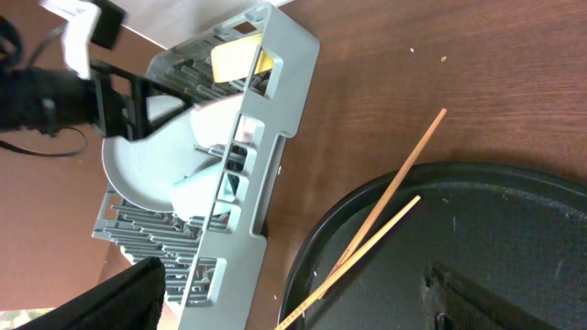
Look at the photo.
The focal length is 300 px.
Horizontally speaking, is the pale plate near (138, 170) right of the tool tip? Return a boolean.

false

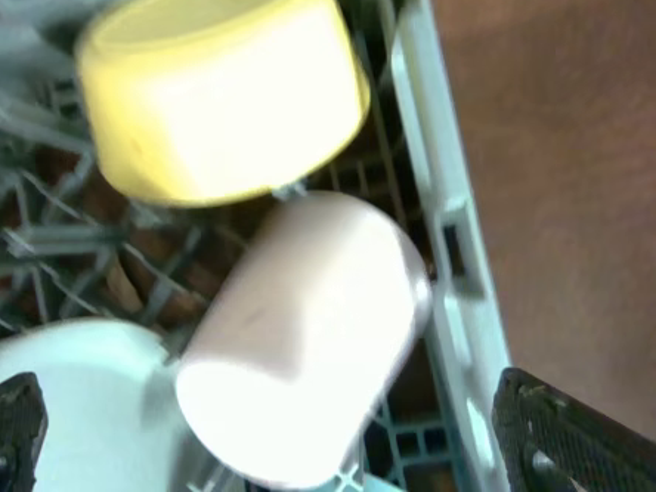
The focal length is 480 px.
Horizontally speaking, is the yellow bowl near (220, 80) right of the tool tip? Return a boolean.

false

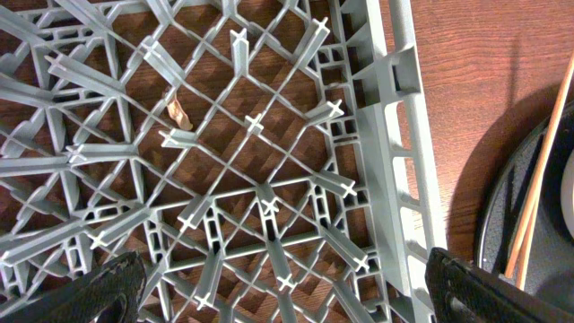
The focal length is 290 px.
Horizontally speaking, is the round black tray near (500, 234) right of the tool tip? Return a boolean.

true

